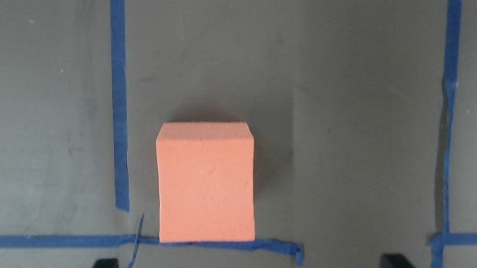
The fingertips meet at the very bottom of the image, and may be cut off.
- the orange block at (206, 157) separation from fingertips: 95 mm
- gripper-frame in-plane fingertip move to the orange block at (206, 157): 18 mm left; 22 mm up
